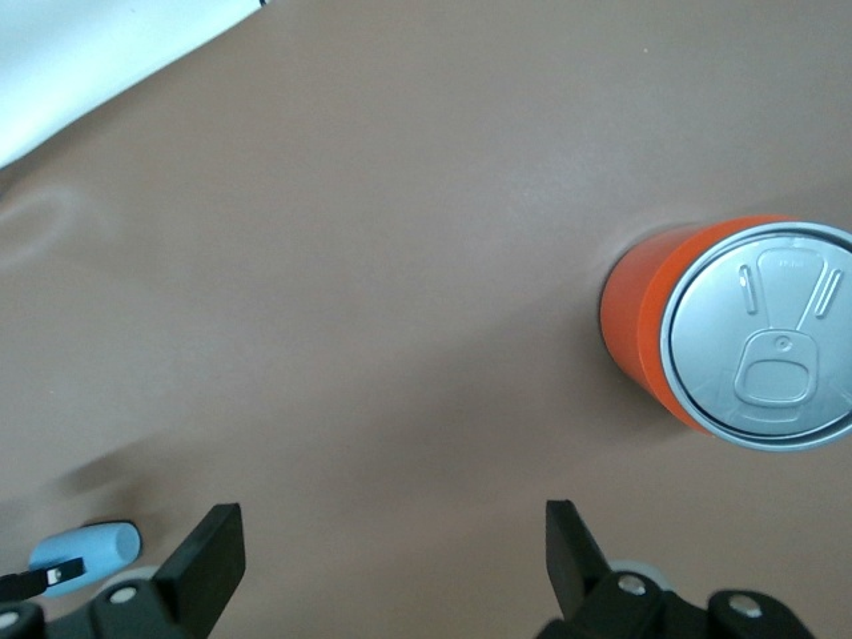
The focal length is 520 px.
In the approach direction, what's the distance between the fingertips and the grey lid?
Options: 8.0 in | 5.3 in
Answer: 8.0 in
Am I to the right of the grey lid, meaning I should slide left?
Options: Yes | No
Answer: No
